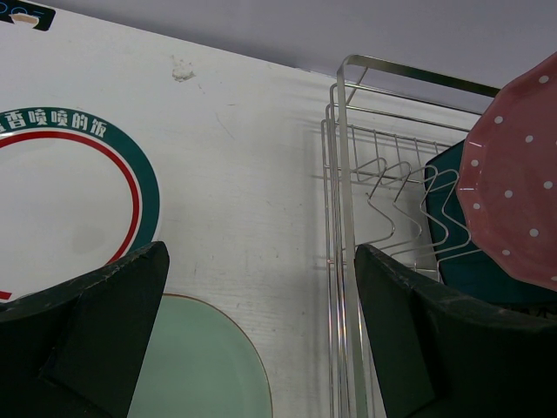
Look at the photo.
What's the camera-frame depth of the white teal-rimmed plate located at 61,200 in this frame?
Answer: 0.313m.
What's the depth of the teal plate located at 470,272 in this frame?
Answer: 0.342m.
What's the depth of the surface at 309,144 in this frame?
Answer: 0.419m.
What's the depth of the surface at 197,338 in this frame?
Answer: 0.299m.
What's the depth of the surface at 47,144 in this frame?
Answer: 0.324m.
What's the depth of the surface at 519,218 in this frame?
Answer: 0.292m.
